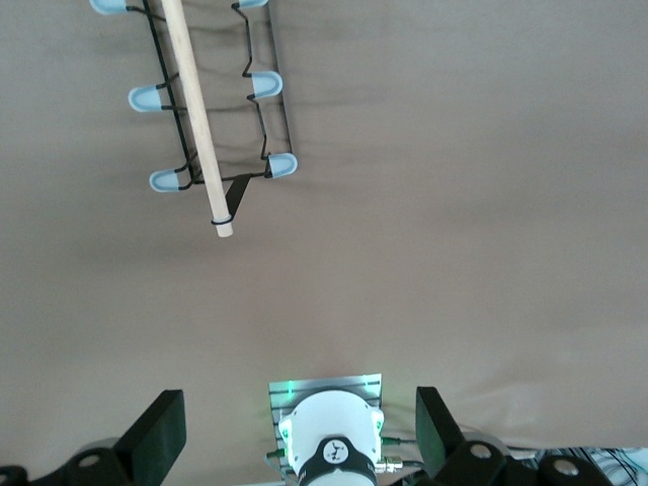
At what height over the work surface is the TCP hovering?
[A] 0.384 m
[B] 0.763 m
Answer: A
